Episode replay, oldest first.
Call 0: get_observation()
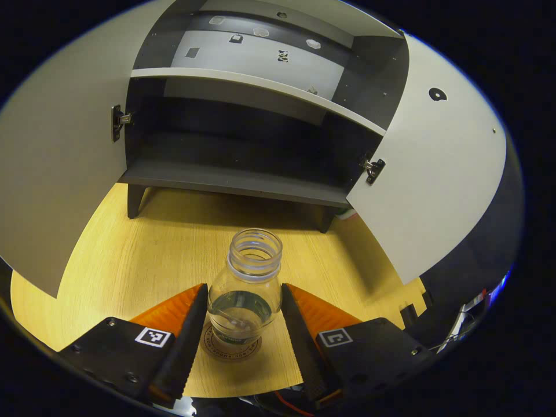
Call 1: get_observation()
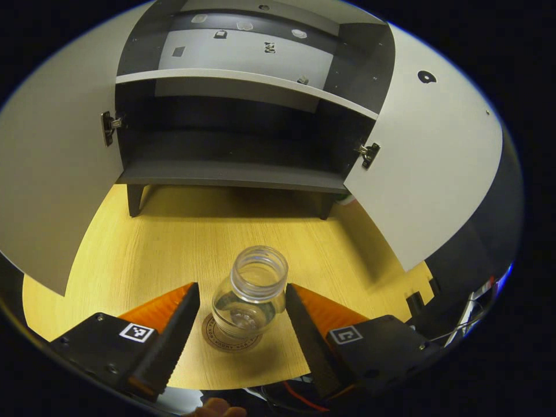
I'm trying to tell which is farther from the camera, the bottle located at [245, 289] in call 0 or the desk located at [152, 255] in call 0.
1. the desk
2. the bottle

1

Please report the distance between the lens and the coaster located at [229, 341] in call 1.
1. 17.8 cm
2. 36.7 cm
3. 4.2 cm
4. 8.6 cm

1

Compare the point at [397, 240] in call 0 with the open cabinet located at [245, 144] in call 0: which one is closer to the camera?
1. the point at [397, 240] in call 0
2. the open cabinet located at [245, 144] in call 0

1

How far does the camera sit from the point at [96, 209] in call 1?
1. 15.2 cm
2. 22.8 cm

1

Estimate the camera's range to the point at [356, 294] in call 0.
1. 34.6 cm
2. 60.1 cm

1

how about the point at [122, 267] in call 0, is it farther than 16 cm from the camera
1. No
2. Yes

2

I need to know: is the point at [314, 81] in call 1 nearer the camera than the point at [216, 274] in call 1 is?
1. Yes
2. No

2

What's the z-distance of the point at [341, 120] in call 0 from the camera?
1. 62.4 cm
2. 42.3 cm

2

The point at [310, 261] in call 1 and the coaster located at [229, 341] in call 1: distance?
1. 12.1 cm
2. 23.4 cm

2

